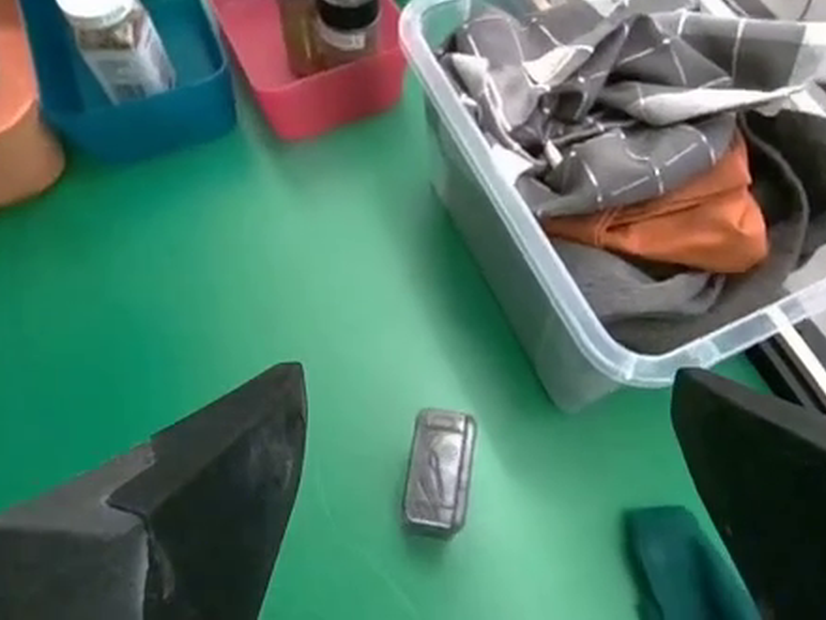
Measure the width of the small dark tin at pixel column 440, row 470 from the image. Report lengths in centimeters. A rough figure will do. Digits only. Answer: 3
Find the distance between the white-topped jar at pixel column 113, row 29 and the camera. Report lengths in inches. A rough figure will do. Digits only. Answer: 16
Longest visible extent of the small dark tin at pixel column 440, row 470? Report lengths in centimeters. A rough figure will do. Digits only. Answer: 6
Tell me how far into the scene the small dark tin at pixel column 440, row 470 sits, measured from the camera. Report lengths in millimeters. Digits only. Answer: 301
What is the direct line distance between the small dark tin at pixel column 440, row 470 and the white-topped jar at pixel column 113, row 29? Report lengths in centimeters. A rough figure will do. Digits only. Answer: 36
